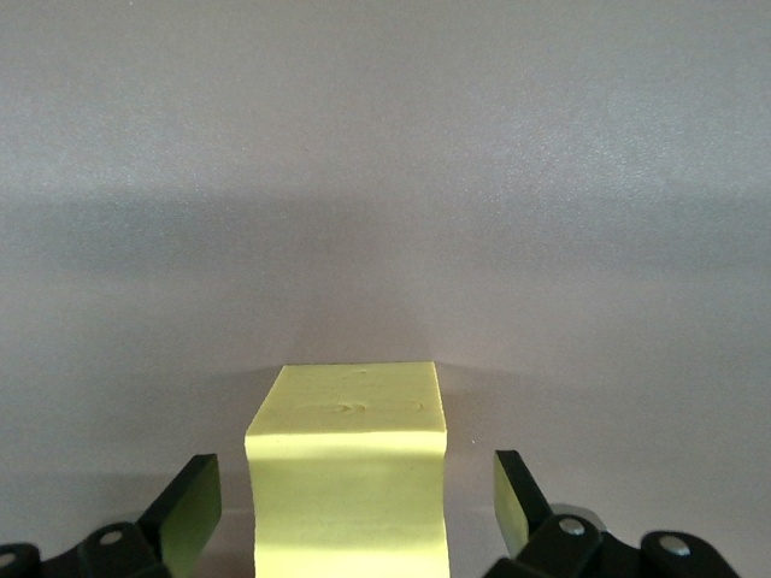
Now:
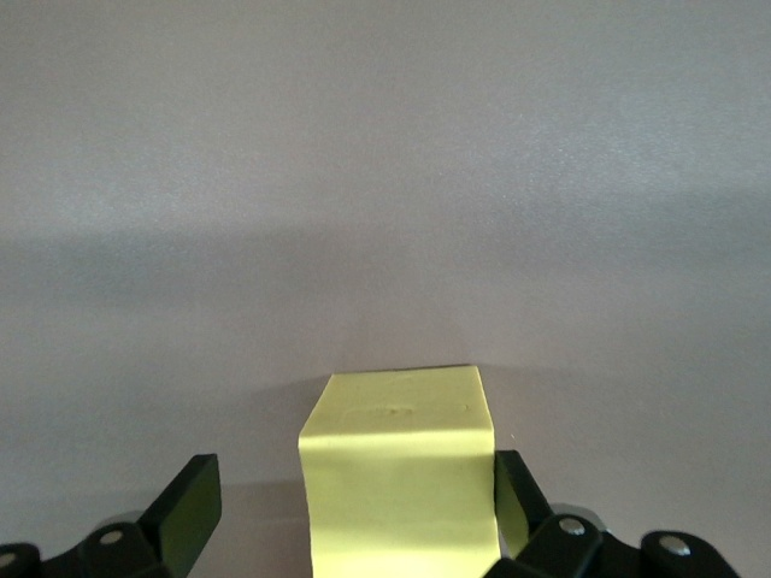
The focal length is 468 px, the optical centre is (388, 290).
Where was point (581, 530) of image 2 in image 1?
on the gripper
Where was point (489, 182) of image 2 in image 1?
[465, 176]
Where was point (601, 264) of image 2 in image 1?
[577, 270]
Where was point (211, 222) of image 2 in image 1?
[169, 200]
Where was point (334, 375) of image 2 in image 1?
[286, 366]
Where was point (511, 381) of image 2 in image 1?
[475, 385]
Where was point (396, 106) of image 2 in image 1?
[371, 89]
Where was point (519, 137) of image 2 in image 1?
[500, 131]
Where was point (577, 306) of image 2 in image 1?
[549, 312]
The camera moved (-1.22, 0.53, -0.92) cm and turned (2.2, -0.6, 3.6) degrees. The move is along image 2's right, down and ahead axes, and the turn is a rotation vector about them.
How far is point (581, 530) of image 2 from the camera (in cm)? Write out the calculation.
In image 1: it moves with the camera, so can't triangulate
Depth by eye ≈ 10.1 cm
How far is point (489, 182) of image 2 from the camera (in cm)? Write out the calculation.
In image 1: (465, 176)
Lens distortion: small
Without the rotation = (465, 176) rotated by (-2.2, 0.6, -3.6) degrees = (463, 190)
Shift in x = 463 − 489 = -26 px
Pixels from centre = 463 − 388 = 75 px
Depth = (focal length × move right − pixels from centre × move ahead) ÷ shift = (468 × (-1.22) − 75 × (-0.92)) ÷ (-26) = (-570.96 − (-69)) ÷ (-26) = -501.96 ÷ (-26) = 19.3 cm
